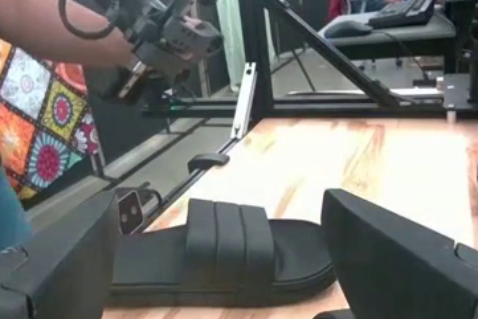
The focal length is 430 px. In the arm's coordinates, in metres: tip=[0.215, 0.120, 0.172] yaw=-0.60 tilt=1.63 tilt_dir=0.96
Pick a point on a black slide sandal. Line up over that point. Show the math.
Black slide sandal: at (219, 254)
Going straight down, the gripper lands: below the image
Gap right in the image ≈ 0.001 m
Gap up in the image ≈ 0.216 m
Image right, in the arm's axes = (cos(yaw), sin(yaw)) = (cos(-0.60), sin(-0.60)) = (0.825, -0.565)
Image up, in the arm's axes = (-sin(yaw), cos(yaw)) = (0.565, 0.825)
Move = gap right × image right + gap up × image up = 0.001 × (0.825, -0.565) + 0.216 × (0.565, 0.825) = (0.123, 0.178) m
New position = tip + move = (0.215, 0.120) + (0.123, 0.178) = (0.338, 0.298) m
Length of the move = √(0.123² + 0.178²) = 0.216 m
Lined up already (within 0.02 m)? 0.216 ≥ 0.02, so no
